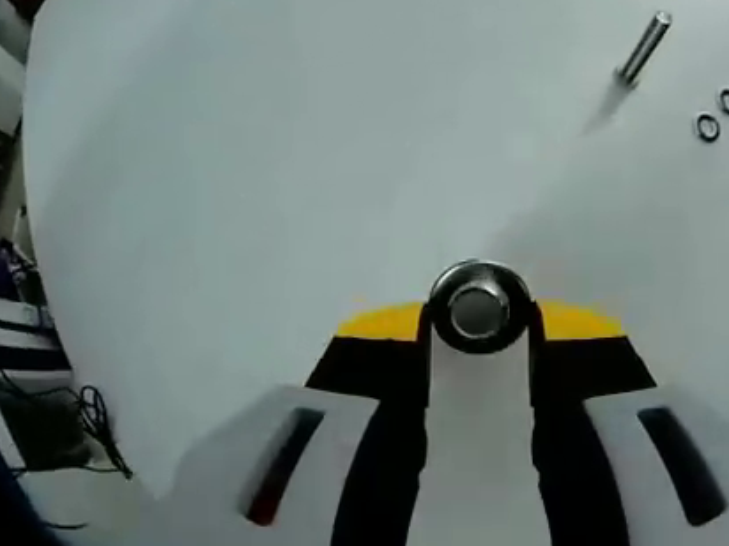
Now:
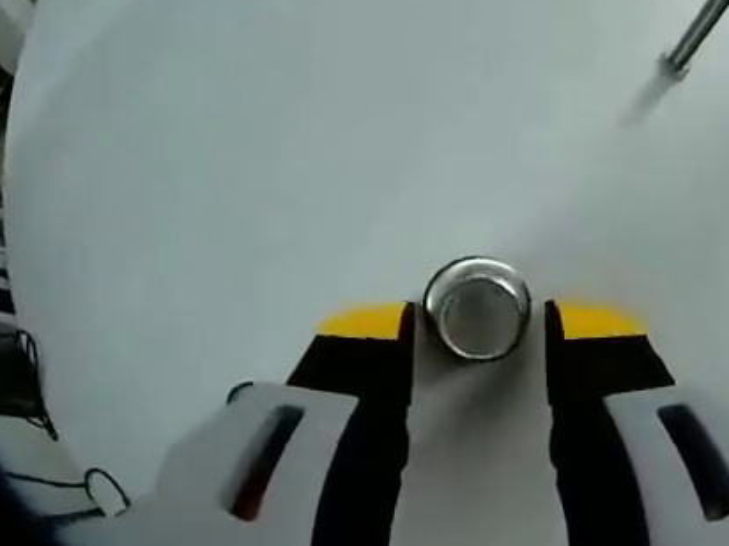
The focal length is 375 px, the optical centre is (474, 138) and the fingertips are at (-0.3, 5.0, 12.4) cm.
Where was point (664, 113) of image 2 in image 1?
[622, 120]
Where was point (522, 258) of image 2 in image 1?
[510, 258]
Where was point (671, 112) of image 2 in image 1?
[627, 119]
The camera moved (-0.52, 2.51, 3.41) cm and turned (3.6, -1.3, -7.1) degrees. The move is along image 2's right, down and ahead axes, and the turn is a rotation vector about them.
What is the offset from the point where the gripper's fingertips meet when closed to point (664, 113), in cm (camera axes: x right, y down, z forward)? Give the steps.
Same point in image 1: (622, 120)
Lens distortion: significant, but it mostly cancels in the depth
Corrected for the turn = (622, 120) rotated by (-3.6, 1.3, 7.1) degrees = (632, 163)
Parallax in y = 163 − 113 = 50 px
Pixels from centre = 163 − 138 = 25 px
Depth = (focal length × move down − pixels from centre × move ahead) ÷ parallax = (375 × 2.51 − 25 × 3.41) ÷ 50 = (941.25 − 85.25) ÷ 50 = 856 ÷ 50 = 17.1 cm
Right of the camera ≈ 9.5 cm
Down from the camera ≈ -1.2 cm
Offset = (right, down, depth) − fingertips = (9.5, -1.2, 17.1) − (-0.3, 5.0, 12.4) = (9.8, -6.2, 4.7) cm
Is that point where the fingertips would close? no
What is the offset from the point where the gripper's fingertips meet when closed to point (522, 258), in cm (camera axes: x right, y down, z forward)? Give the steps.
Same point in image 1: (510, 258)
Lens distortion: small
Corrected for the turn = (510, 258) rotated by (-3.6, 1.3, 7.1) degrees = (503, 289)
Parallax in y = 289 − 258 = 31 px
Pixels from centre = 289 − 138 = 151 px
Depth = (focal length × move down − pixels from centre × move ahead) ÷ parallax = (375 × 2.51 − 151 × 3.41) ÷ 31 = (941.25 − 514.91) ÷ 31 = 426.34 ÷ 31 = 13.8 cm
Right of the camera ≈ 1.9 cm
Down from the camera ≈ 4.6 cm
Offset = (right, down, depth) − fingertips = (1.9, 4.6, 13.8) − (-0.3, 5.0, 12.4) = (2.2, -0.4, 1.4) cm
Is that point where the fingertips would close? maybe
